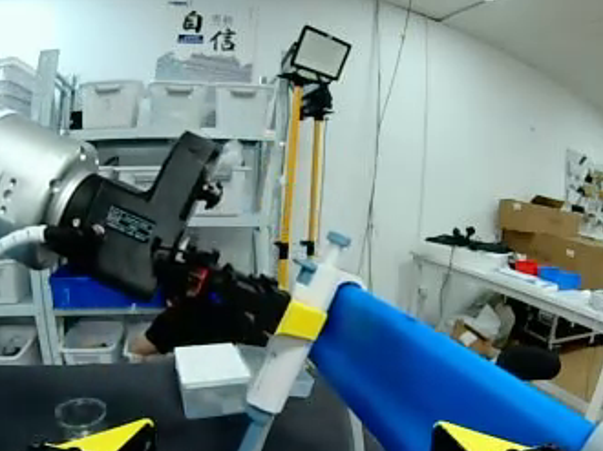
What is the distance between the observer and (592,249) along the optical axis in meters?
2.416

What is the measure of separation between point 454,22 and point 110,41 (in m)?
2.567

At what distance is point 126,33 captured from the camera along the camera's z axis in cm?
203.4

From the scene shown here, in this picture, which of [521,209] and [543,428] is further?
[521,209]

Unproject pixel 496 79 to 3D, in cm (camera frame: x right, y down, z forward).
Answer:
(172.9, -139.1, 300.8)

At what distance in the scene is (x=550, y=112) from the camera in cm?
330.5

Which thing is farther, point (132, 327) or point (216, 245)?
point (216, 245)

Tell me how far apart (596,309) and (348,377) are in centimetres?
166.3

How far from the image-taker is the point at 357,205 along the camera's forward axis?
8.603 feet

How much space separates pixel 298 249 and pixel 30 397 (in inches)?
81.16

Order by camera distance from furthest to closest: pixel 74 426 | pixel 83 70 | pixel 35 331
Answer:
pixel 83 70
pixel 35 331
pixel 74 426

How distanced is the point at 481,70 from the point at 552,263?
68.55 inches

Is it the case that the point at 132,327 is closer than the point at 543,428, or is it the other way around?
the point at 543,428

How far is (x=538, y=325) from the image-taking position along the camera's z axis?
8.745ft

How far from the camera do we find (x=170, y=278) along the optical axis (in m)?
0.229

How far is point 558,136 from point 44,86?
433.8 cm

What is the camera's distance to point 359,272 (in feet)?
8.803

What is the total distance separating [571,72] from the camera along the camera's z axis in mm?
3001

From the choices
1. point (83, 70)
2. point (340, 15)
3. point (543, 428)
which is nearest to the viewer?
point (543, 428)

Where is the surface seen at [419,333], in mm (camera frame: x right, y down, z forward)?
(61, 54, 187)

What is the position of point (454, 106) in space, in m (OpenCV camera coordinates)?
(1.216, -0.999, 2.861)

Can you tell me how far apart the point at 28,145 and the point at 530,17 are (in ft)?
10.772

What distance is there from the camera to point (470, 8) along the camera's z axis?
7.954 feet
